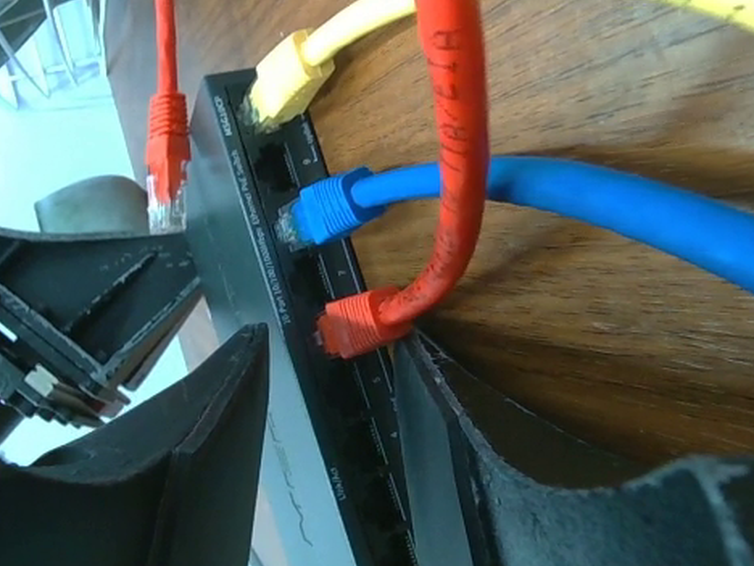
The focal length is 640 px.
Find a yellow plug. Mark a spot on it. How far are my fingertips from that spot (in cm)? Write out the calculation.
Where the fingertips would meet: pixel (330, 338), depth ≈ 14.9 cm
Yellow plug: pixel (285, 86), depth ≈ 14.4 cm
Forward = object depth - fingertip depth = 14.4 - 14.9 = -0.5 cm
Right of the fingertips ≈ -1.0 cm
Down from the fingertips ≈ -5.8 cm
Straight-line distance = √(forward² + right² + down²) = √((-0.5)² + (-1.0)² + (-5.8)²) = 5.9 cm
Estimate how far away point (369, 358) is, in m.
0.155
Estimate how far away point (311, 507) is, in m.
0.173
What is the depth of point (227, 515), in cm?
9.5
